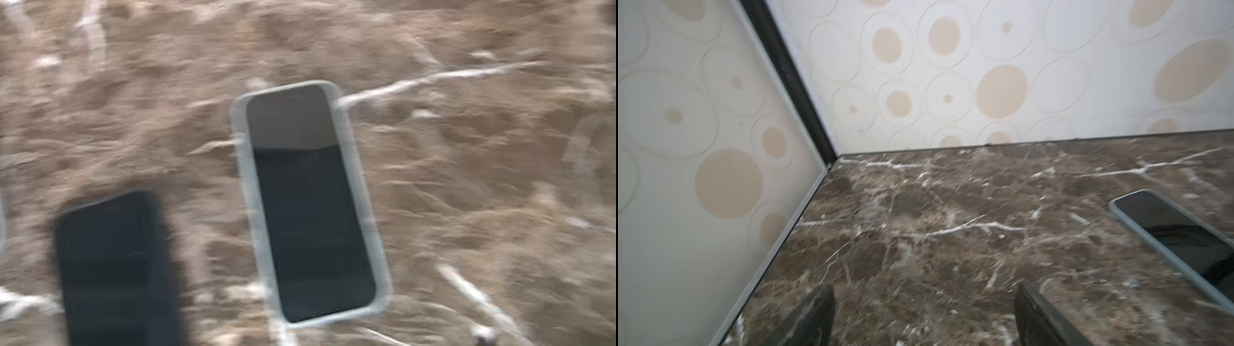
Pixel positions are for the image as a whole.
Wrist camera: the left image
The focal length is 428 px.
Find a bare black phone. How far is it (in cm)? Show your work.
Position in the image: (125, 334)
Edges: (68, 343), (184, 325)
Size in pixels = √((184 − 68)² + (343 − 325)²) = 117 px
Real size ≈ 7.2 cm
Distance from the camera = focal length × real size / size in pixels = 428 × 7.2 / 117 = 26.3 cm
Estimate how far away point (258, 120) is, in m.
0.304
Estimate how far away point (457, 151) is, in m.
0.308
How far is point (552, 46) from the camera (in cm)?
33.7
